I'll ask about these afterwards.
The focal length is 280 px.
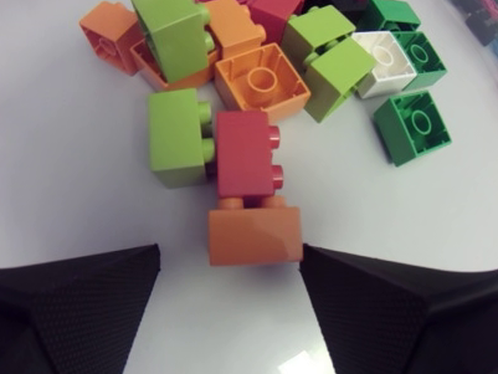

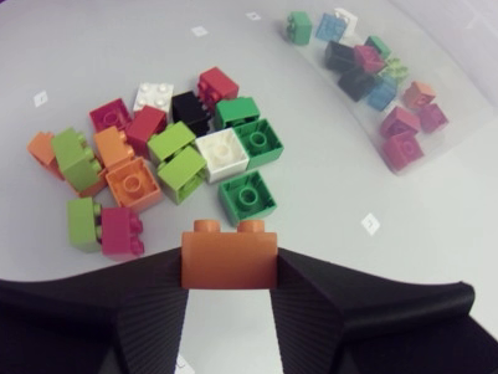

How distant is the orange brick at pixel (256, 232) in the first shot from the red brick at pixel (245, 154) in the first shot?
1 inch
